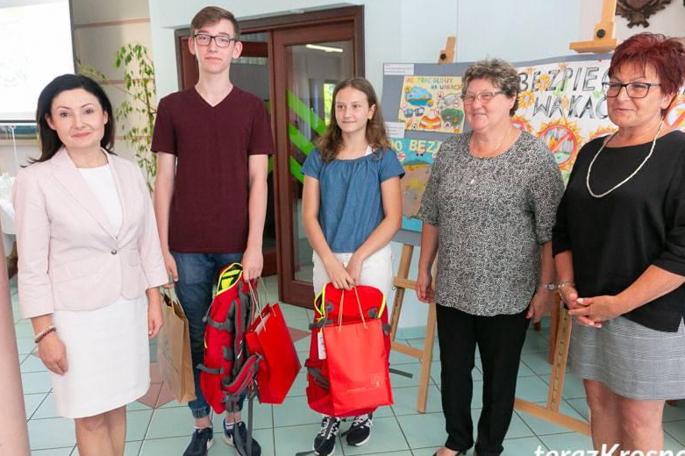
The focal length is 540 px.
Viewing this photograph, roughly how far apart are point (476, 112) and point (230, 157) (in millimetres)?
921

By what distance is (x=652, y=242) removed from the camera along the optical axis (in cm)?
152

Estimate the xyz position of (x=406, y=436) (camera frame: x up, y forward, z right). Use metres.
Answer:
(-0.95, 2.47, 0.29)

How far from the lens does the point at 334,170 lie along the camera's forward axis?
2.20 metres

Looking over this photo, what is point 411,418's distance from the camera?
103 inches

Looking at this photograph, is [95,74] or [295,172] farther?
[95,74]

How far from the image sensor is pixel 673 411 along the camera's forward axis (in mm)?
2599

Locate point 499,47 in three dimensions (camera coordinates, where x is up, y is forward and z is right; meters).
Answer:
(1.16, 3.47, 1.01)

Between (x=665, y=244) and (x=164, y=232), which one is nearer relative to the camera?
(x=665, y=244)

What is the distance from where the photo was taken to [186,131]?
2.05m

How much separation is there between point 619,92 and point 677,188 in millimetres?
311

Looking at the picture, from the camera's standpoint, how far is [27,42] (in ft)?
16.9

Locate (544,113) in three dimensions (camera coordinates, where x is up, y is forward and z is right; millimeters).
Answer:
(523, 2455, 921)

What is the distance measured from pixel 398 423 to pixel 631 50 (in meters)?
1.86

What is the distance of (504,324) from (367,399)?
58 cm

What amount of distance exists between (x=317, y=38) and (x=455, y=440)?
273 cm

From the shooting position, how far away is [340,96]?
2162mm

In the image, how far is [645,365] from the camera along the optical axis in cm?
156

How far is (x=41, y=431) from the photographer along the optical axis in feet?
8.50

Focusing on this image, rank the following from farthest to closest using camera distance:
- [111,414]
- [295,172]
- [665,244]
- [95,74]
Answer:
[95,74], [295,172], [111,414], [665,244]

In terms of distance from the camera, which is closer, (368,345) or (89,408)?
(89,408)

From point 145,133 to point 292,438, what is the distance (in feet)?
11.8

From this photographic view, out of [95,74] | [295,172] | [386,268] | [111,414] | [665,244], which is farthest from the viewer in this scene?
[95,74]
